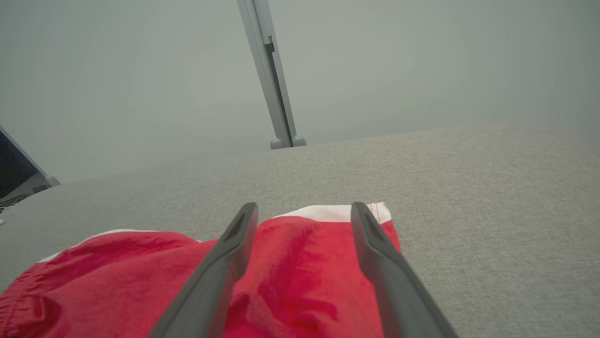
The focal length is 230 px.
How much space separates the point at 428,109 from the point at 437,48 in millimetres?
147

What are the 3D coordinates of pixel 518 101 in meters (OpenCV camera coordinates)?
(0.569, -0.225, 0.577)

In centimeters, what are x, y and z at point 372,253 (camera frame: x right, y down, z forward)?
(2.5, 2.2, 7.9)

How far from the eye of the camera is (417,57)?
0.543 meters

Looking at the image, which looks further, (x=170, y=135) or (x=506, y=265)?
(x=170, y=135)

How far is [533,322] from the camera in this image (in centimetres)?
13.3

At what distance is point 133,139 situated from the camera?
77.2 centimetres

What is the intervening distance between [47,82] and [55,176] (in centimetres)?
43.9

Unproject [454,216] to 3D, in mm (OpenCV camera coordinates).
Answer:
(139, 25, 204)

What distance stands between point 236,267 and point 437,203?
0.687 ft

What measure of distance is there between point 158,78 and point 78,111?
0.337m

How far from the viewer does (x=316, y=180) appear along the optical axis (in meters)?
0.286

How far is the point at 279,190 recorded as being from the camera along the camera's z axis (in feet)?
0.926

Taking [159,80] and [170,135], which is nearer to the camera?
[159,80]

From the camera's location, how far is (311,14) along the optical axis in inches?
20.25

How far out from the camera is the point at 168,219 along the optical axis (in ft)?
0.910

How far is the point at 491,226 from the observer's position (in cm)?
18.9

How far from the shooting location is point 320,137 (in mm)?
705

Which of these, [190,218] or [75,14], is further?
[75,14]

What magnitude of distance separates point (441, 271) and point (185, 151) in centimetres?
80.9

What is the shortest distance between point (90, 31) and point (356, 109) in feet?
2.388

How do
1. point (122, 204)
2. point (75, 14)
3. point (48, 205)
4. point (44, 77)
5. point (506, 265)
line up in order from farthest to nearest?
point (44, 77), point (75, 14), point (48, 205), point (122, 204), point (506, 265)

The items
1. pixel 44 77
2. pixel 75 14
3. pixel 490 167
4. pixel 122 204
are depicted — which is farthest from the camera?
pixel 44 77
